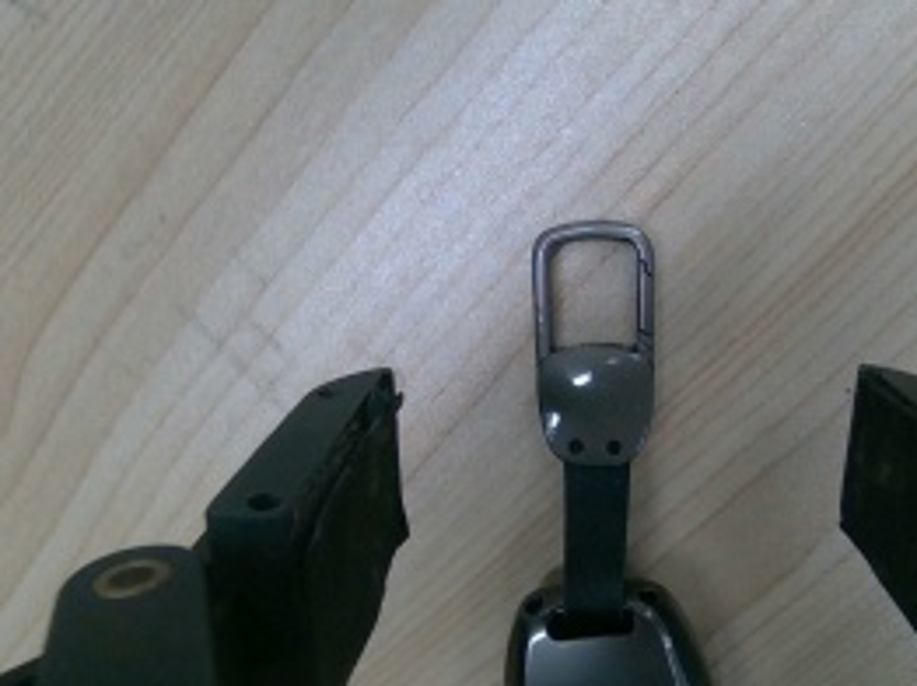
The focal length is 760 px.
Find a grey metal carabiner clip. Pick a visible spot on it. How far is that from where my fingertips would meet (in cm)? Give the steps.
Where the fingertips would meet: at (611, 428), depth ≈ 11.4 cm
Grey metal carabiner clip: at (593, 376), depth ≈ 13.3 cm
Ahead = object depth - fingertip depth = 13.3 - 11.4 = 1.9 cm
Right of the fingertips ≈ -0.1 cm
Down from the fingertips ≈ -0.8 cm
Distance = sqrt(ahead^2 + right^2 + down^2) = sqrt(1.9^2 + (-0.1)^2 + (-0.8)^2) = 2.1 cm
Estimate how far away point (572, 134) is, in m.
0.133
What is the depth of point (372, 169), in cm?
13.8
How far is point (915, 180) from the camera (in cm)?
12.7
